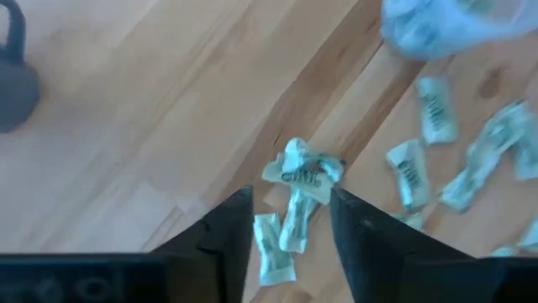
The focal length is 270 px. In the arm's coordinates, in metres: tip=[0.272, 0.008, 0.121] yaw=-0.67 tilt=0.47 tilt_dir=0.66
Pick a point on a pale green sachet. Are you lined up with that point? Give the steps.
Pale green sachet: at (277, 269)
Spot straight below the gripper: (265, 191)
Gap right in the picture ≈ 0.011 m
Gap up in the picture ≈ -0.065 m
Picture right, in the arm's axes = (cos(yaw), sin(yaw)) = (cos(-0.67), sin(-0.67)) = (0.784, -0.621)
Picture up, in the arm's axes = (-sin(yaw), cos(yaw)) = (0.621, 0.784)
Move = gap right · picture right + gap up · picture up = 0.011 · (0.784, -0.621) + (-0.065) · (0.621, 0.784) = (-0.032, -0.058) m
Target = tip + move = (0.272, 0.008) + (-0.032, -0.058) = (0.240, -0.050) m
Distance to move = √((-0.032)² + (-0.058)²) = 0.066 m
Lined up (within 0.02 m)? 0.066 ≥ 0.02, so no
